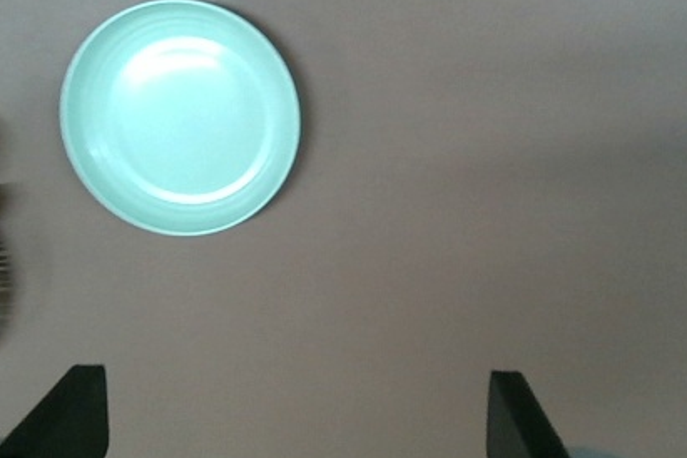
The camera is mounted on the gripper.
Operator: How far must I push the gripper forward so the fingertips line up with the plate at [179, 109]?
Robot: Approximately 400 millimetres.
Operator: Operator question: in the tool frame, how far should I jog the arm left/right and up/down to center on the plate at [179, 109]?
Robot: Left by 128 millimetres, up by 73 millimetres.
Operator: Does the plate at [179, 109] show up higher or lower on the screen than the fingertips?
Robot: Higher.
